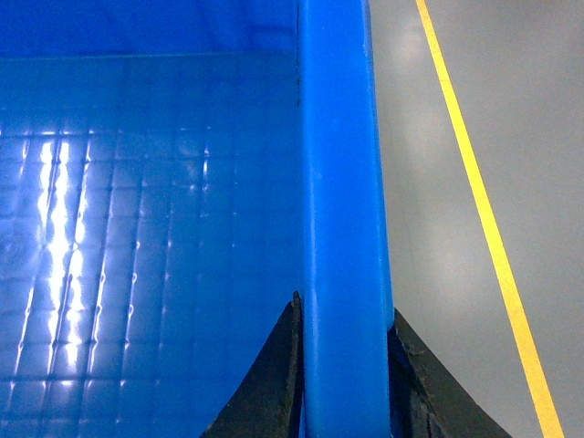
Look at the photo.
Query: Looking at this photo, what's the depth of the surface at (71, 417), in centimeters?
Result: That's 21.5 cm.
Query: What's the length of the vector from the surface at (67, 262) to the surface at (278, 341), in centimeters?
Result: About 21.3 cm apart.
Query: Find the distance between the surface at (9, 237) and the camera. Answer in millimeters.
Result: Looks like 232 mm.
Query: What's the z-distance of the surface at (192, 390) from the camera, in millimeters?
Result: Estimated at 216 mm.
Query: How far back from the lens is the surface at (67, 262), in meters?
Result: It's roughly 0.232 m from the lens.
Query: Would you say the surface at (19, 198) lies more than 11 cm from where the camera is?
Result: yes
